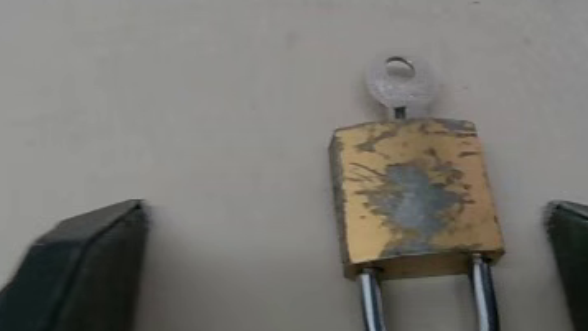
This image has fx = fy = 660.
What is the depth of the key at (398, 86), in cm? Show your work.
Real size ≈ 1.2 cm
Opposite edges: (367, 84), (435, 89)
Size in the image = √((435 − 367)² + (89 − 84)²) = 68 px
Depth = focal length × real size ÷ size in the image = 660 × 1.2 ÷ 68 = 11.6 cm
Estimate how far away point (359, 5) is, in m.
0.13
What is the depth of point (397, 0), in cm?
12.6
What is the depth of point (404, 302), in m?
0.10
